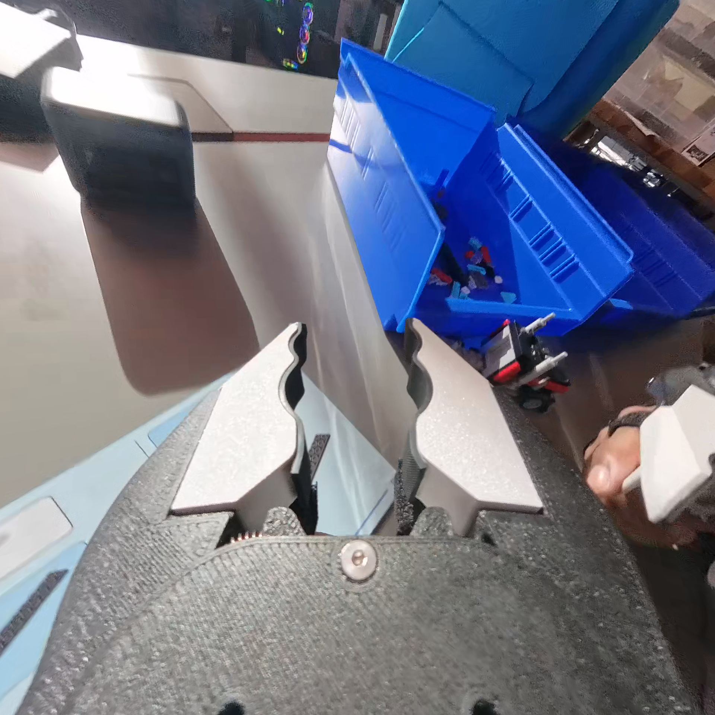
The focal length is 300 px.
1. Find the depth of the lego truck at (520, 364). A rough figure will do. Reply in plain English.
The camera depth at the lego truck at (520, 364) is 22 cm.
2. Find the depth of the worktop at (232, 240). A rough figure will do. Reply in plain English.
The camera depth at the worktop at (232, 240) is 25 cm.
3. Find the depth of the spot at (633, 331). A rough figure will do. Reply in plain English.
The camera depth at the spot at (633, 331) is 44 cm.
